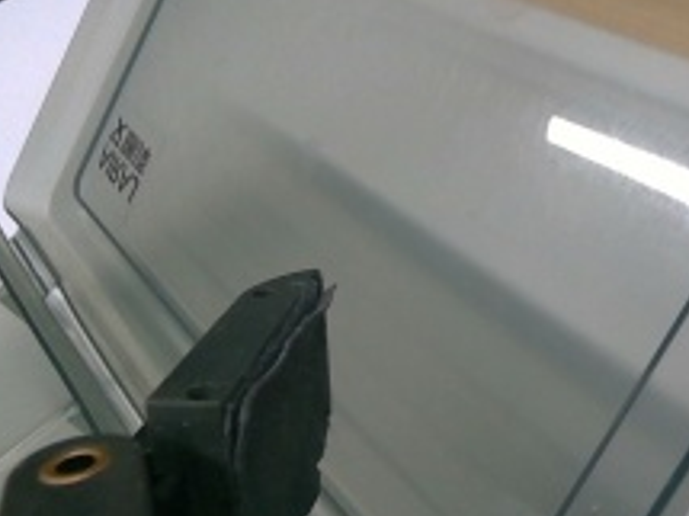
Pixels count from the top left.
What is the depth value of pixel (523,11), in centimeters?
26.1 centimeters.

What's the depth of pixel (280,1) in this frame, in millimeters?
331 millimeters.

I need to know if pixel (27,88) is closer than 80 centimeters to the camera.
Yes.

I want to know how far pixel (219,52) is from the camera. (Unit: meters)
0.316 meters.

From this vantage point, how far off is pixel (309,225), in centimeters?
22.0 centimeters.

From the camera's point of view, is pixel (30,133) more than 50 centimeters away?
No.

